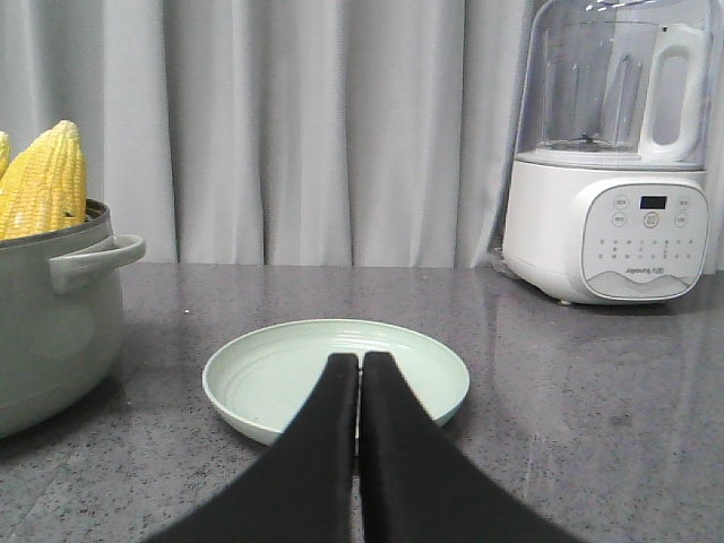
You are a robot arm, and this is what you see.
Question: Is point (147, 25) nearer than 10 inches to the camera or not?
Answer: No.

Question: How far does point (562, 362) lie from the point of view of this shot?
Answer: 20.7 inches.

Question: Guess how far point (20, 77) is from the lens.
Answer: 29.7 inches.

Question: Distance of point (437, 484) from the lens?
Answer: 2.8 inches.

